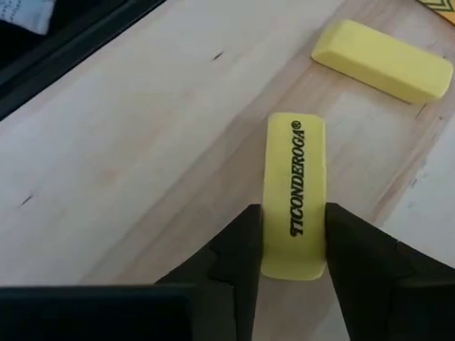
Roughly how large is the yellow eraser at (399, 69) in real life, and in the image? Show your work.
Actual size: about 5.7 cm
Edges: (322, 37), (447, 89)
Size in the image = sqrt((447 - 322)^2 + (89 - 37)^2) = 135 px
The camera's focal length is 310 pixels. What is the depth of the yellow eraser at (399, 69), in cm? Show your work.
Distance = focal length * actual size / size in the image = 310 * 5.7 / 135 = 13.1 cm
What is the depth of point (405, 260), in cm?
6.8
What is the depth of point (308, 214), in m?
0.101
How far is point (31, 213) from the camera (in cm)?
10.9
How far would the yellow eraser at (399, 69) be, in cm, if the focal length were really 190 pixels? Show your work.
Distance = focal length * actual size / size in the image = 190 * 5.7 / 135 = 8.0 cm
